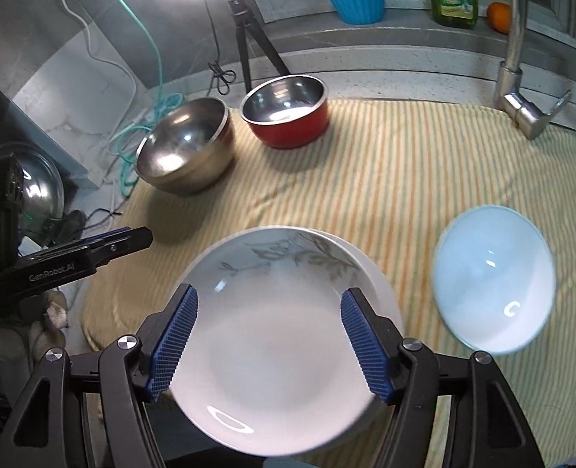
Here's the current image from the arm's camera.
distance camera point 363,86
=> ~39.2 cm.
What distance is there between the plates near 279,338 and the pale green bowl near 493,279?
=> ~19.1 cm.
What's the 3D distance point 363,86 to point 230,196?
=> ~29.6 cm.
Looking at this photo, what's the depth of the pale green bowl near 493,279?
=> ~17.2 cm.
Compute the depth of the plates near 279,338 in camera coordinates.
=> ~21.8 cm.
